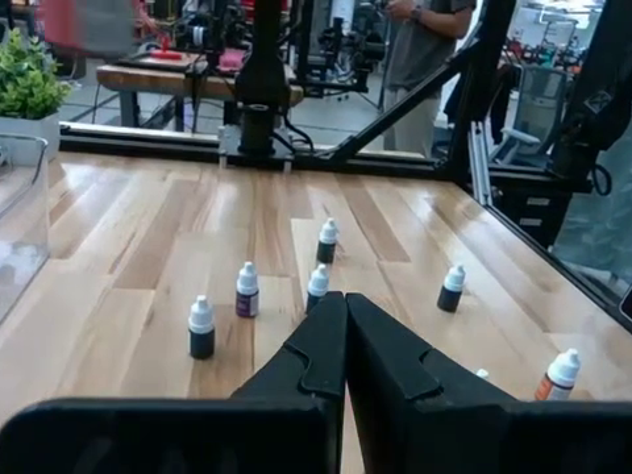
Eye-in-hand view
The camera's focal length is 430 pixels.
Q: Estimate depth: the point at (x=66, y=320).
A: ~33.1 cm
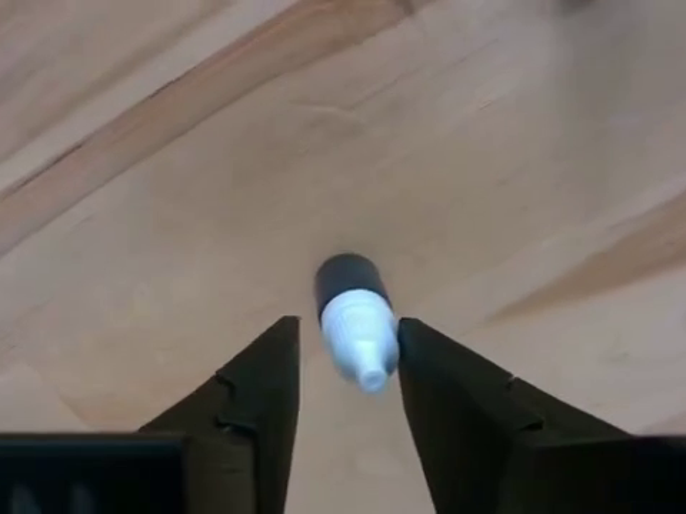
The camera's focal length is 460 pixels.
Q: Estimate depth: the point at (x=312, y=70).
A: ~12.0 cm
